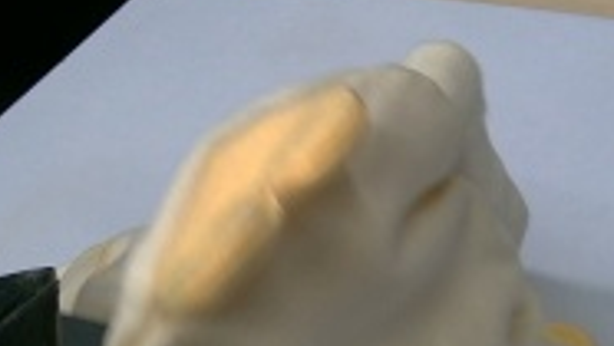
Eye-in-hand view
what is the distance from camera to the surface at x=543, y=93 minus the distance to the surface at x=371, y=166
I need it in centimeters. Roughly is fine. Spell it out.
Twenty-three centimetres.
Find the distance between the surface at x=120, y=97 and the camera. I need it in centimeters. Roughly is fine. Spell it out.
Fifty-one centimetres.
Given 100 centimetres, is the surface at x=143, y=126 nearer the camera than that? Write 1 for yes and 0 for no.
1
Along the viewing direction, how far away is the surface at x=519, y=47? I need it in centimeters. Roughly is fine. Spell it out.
Thirty-eight centimetres.
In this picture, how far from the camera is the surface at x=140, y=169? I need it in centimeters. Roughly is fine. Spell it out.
Forty-three centimetres.
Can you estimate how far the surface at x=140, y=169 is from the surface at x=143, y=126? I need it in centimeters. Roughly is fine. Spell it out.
Four centimetres.
